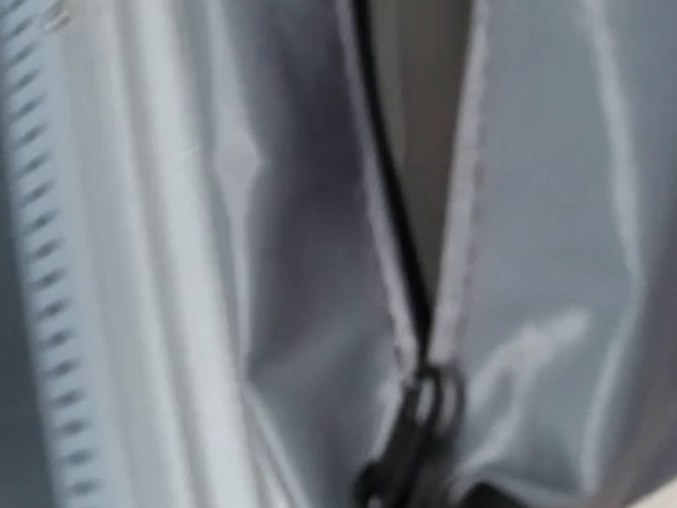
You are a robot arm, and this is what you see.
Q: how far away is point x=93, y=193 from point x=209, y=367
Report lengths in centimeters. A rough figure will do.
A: 8 cm
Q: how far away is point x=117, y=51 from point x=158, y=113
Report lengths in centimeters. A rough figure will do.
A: 3 cm
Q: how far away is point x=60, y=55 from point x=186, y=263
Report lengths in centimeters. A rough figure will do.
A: 10 cm
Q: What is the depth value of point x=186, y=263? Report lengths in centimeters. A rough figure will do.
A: 28 cm
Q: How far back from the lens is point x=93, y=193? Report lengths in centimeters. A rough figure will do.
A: 32 cm
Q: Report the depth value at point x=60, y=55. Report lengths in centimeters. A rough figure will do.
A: 33 cm
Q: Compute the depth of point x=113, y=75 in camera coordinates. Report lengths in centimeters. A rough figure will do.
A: 30 cm
